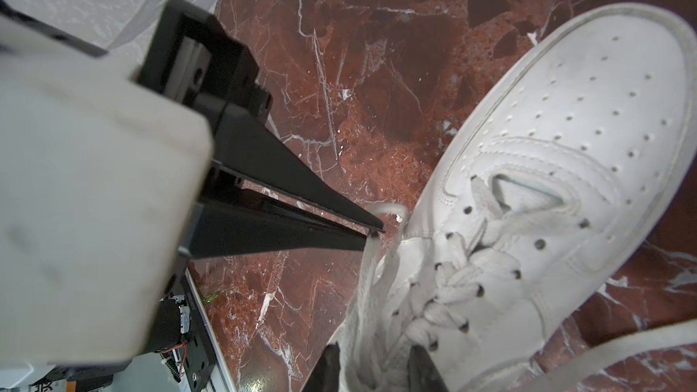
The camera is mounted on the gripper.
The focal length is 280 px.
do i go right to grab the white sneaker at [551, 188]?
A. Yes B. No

A

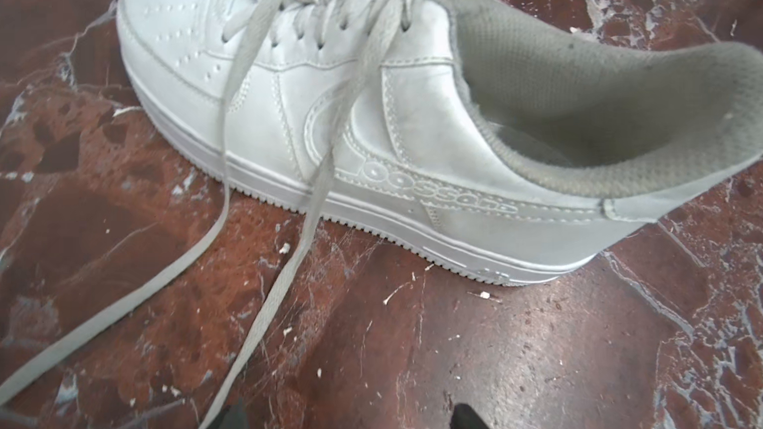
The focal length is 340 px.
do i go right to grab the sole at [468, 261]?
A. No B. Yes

B

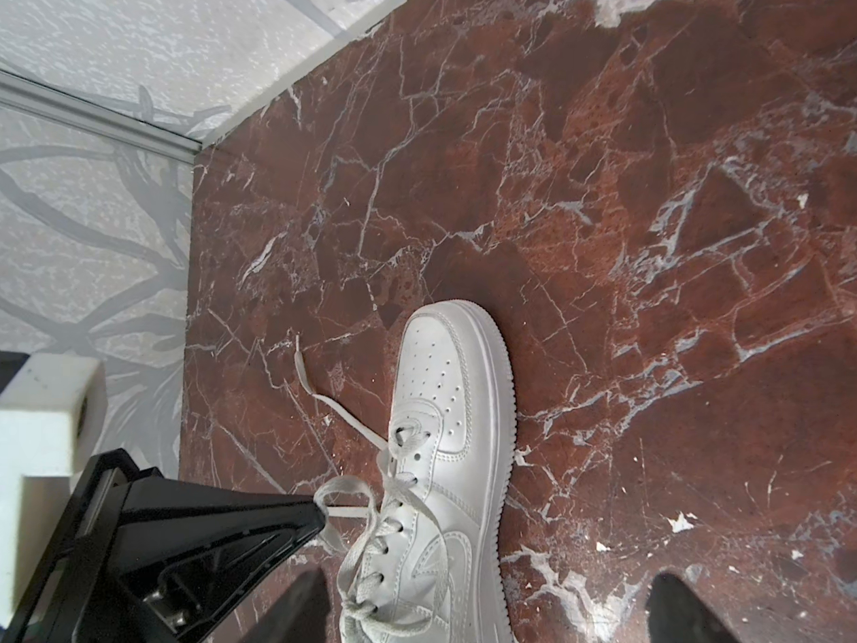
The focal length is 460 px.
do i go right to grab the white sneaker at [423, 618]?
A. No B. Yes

A

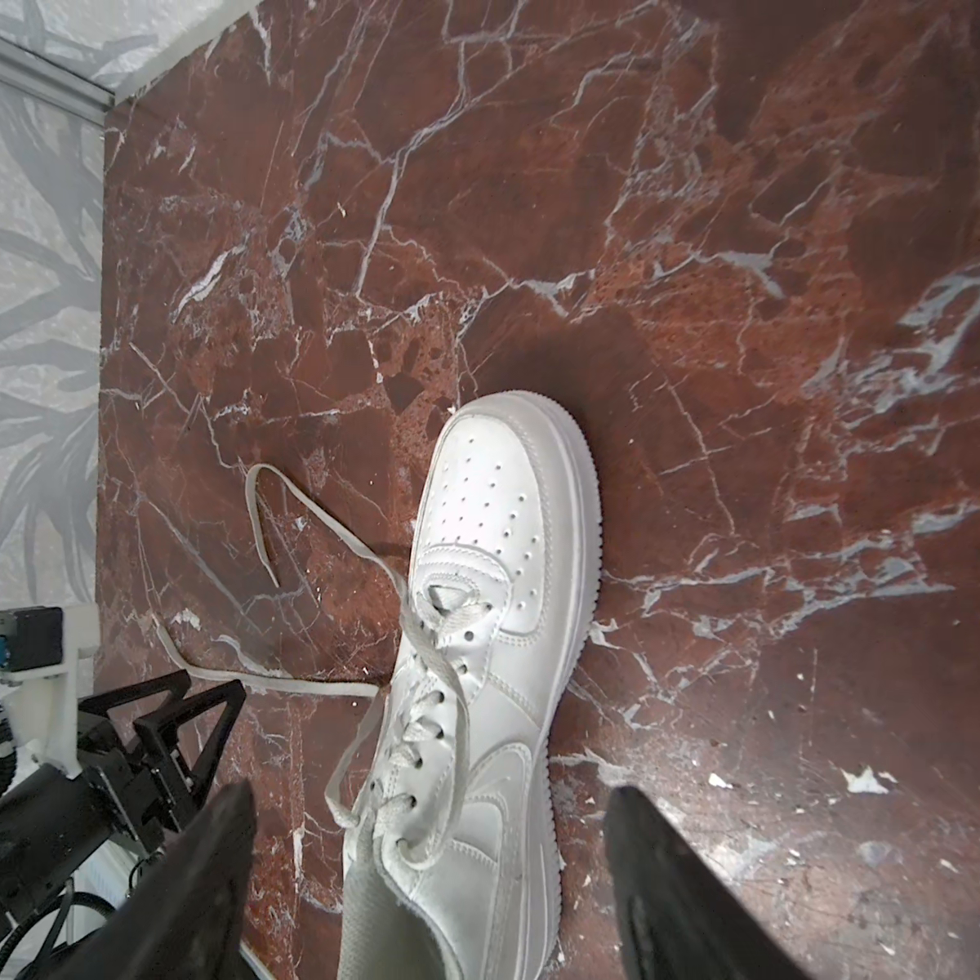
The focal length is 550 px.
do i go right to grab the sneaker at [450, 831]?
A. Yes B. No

A

